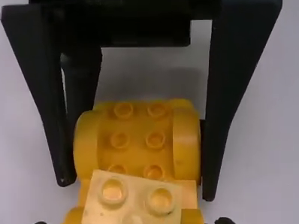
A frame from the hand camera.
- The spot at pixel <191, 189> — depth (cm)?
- It's roughly 11.1 centimetres from the lens.
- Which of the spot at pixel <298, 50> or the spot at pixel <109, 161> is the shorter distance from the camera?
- Pretty sure it's the spot at pixel <109, 161>.
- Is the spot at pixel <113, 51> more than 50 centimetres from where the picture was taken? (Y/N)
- N.
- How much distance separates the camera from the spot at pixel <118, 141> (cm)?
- It's about 11.7 centimetres away.
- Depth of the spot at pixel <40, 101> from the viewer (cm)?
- 11.9 centimetres.
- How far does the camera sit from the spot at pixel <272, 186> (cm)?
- It's about 14.1 centimetres away.
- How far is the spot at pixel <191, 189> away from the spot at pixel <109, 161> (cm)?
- It comes to 3.3 centimetres.
